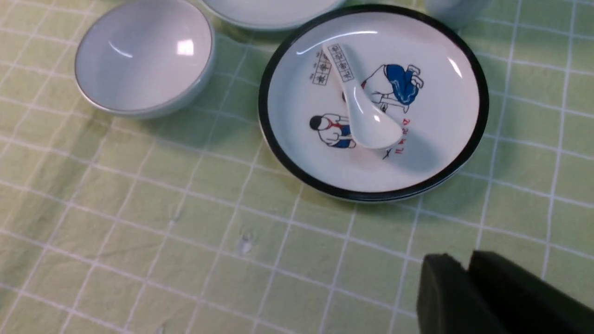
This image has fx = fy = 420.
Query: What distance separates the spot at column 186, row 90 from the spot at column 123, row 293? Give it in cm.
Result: Straight line: 17.2 cm.
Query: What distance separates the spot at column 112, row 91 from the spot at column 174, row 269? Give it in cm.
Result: Straight line: 18.4 cm.
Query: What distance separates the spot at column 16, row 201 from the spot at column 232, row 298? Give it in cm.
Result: Straight line: 21.9 cm.
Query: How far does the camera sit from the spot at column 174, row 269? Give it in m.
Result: That's 0.335 m.
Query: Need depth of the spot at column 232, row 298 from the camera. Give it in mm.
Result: Close to 322 mm.
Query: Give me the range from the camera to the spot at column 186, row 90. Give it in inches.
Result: I'd estimate 13.9 in.
